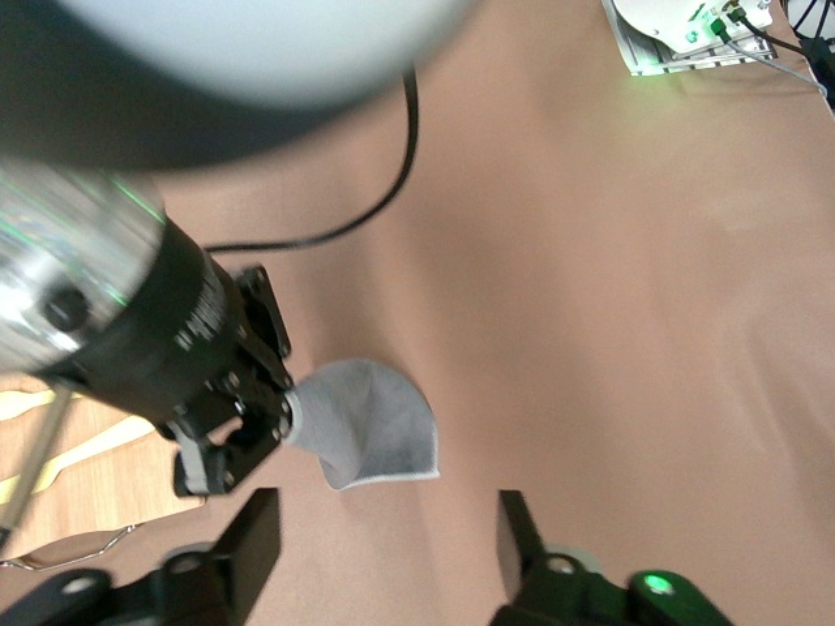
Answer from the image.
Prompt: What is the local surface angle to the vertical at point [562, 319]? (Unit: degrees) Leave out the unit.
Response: 90

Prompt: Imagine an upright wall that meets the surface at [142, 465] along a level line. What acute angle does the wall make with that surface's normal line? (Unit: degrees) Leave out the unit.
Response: 1

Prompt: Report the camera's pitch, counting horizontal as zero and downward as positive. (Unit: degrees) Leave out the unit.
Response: 73

